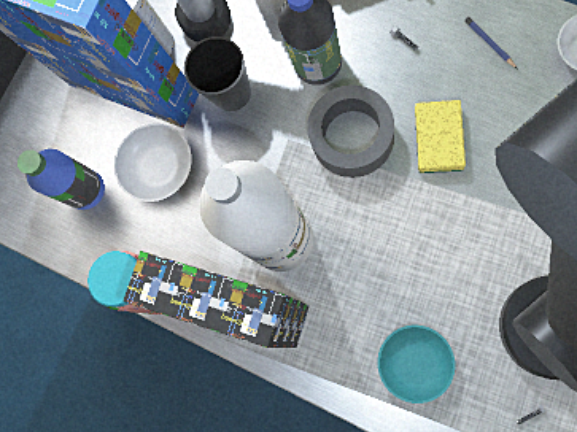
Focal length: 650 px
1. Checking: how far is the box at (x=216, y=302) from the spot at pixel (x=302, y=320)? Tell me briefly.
Close to 19.0 centimetres.
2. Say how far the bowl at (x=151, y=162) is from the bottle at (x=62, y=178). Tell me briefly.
About 13.6 centimetres.
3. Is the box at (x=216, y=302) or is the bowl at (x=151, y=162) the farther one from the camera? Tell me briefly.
the bowl
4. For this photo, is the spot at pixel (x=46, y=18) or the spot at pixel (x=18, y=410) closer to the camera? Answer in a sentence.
The spot at pixel (x=46, y=18) is nearer.
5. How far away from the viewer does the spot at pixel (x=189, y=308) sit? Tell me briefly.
Looks like 67.7 centimetres.
